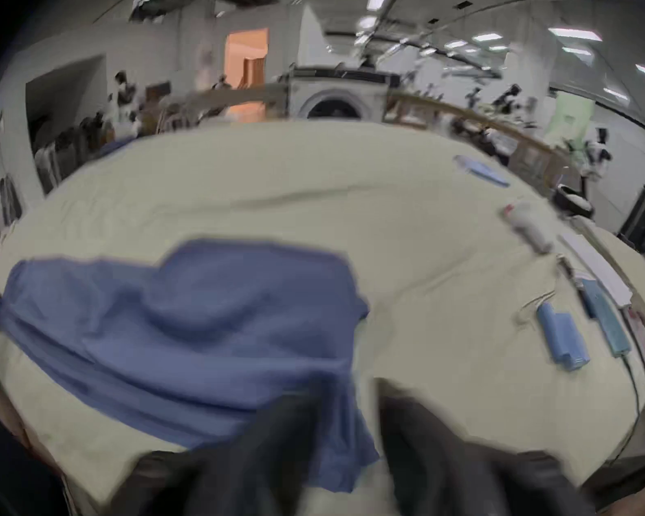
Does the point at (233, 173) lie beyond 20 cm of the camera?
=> yes
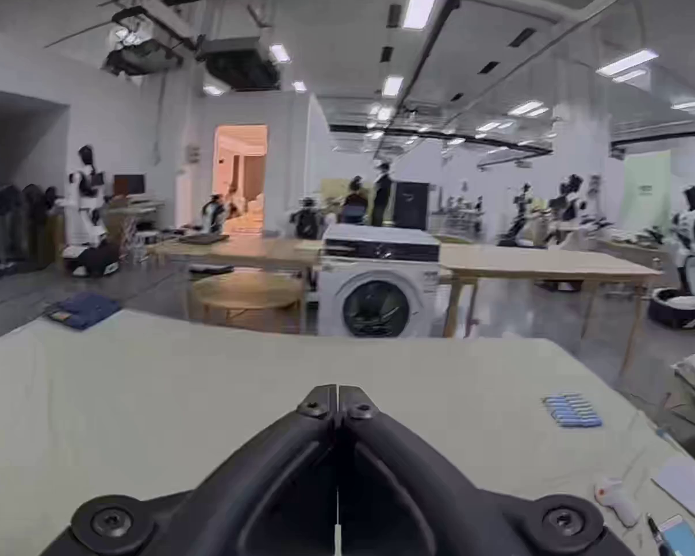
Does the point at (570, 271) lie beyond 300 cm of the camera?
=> no
